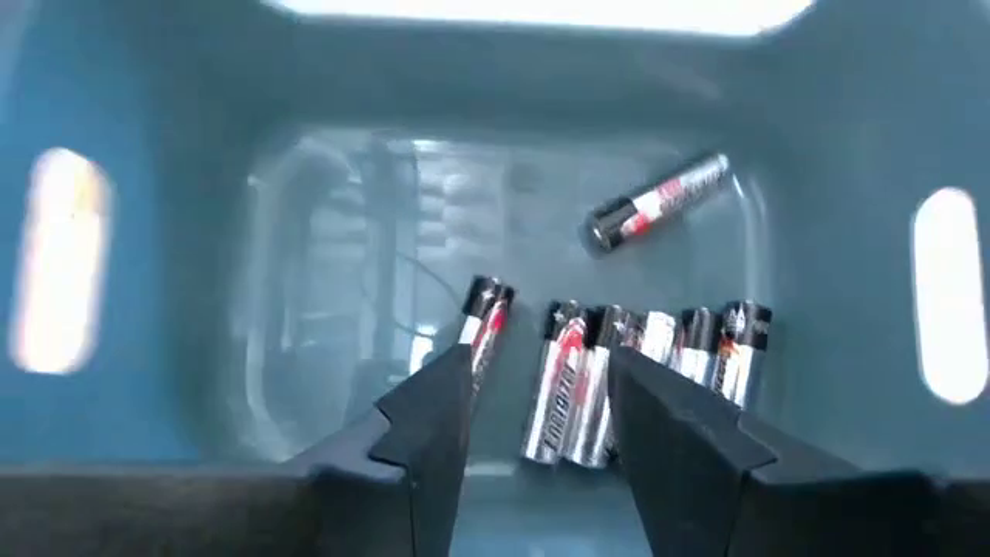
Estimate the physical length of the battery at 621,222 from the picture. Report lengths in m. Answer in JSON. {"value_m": 0.05}
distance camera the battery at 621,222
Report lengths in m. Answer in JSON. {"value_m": 0.16}
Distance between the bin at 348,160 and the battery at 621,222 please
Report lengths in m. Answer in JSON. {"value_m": 0.09}
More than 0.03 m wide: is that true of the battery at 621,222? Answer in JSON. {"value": false}
